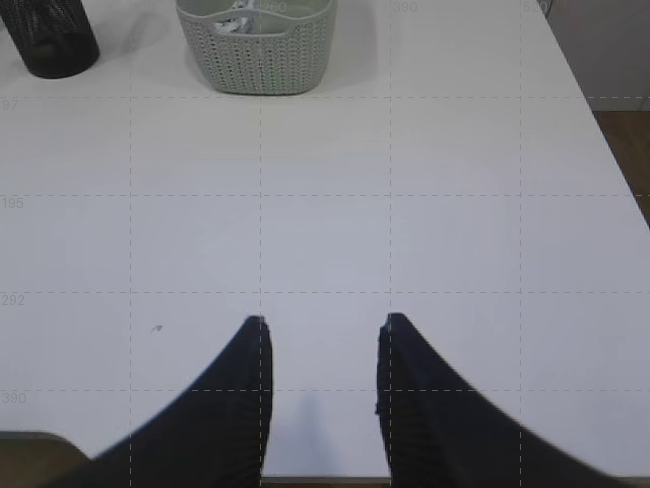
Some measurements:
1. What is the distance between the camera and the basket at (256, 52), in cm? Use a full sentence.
The z-distance from the camera to the basket at (256, 52) is 47.3 centimetres.
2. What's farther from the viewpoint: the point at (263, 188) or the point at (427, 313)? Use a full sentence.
Of the two, the point at (263, 188) and the point at (427, 313), the farther is the point at (263, 188).
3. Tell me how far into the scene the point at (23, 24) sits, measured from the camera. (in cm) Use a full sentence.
The depth at the point at (23, 24) is 49.9 centimetres.
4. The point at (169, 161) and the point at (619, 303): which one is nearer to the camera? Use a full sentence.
The point at (169, 161) and the point at (619, 303) differ in depth, and the closer of them is the point at (619, 303).
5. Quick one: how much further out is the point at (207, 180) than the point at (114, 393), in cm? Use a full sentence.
The additional distance from the camera to the point at (207, 180), beyond the point at (114, 393), is 12.0 centimetres.
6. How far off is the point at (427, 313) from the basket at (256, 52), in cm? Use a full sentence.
In the real scene, the basket at (256, 52) and the point at (427, 313) are separated by 28.8 centimetres, point to point.
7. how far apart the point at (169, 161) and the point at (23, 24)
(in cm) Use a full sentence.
The actual distance between the point at (169, 161) and the point at (23, 24) is close to 21.0 centimetres.
